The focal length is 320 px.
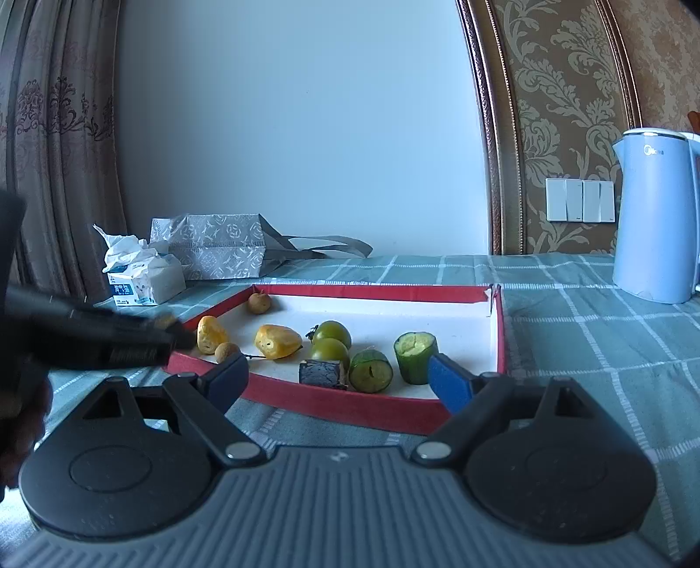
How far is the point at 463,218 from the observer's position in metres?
0.711

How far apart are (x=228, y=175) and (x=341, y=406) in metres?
0.854

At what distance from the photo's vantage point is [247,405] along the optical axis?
0.792 feet

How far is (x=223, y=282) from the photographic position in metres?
0.603

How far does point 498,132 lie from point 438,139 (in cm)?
15.8

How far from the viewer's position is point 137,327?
14.5cm

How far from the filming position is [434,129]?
672 millimetres

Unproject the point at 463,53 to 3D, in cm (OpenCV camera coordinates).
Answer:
(29.0, -52.4, 58.4)

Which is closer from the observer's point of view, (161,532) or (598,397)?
(161,532)

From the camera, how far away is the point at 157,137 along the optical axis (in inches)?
37.05

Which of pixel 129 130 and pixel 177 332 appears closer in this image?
pixel 177 332

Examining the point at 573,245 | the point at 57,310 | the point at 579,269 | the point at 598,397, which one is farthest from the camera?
the point at 573,245

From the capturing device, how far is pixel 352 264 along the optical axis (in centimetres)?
61.4

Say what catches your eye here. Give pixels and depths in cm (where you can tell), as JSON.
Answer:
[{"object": "red-rimmed white tray", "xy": [497, 332], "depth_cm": 24.5}, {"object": "light-blue kettle", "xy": [656, 213]}, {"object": "grey patterned bag", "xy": [219, 246], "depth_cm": 59.3}, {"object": "dark block", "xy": [320, 372], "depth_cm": 22.2}, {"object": "tissue pack", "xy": [140, 272], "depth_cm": 49.4}]

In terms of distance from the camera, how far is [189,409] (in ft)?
0.230

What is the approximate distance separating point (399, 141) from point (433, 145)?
0.080m

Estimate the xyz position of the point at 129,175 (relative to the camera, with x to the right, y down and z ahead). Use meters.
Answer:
(-0.806, -0.397, 1.032)

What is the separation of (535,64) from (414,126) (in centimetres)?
33.0
